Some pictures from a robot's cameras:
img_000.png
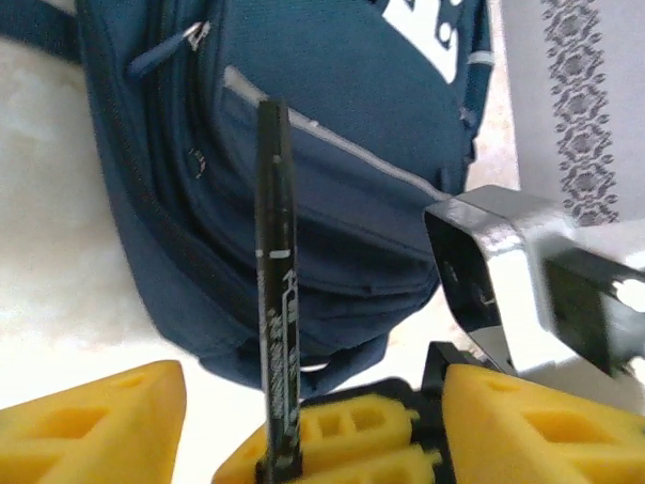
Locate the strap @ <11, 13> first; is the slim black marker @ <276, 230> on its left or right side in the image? right
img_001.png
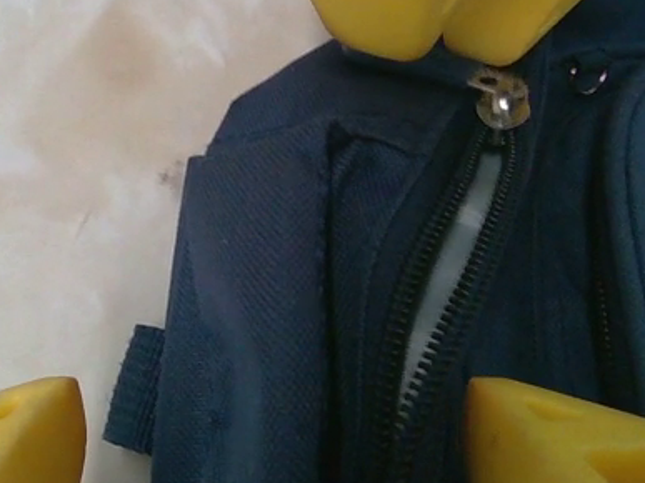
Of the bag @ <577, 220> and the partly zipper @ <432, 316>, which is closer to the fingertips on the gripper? partly zipper
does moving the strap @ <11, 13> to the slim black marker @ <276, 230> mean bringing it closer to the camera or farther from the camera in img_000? closer
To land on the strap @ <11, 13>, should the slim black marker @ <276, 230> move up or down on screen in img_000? up
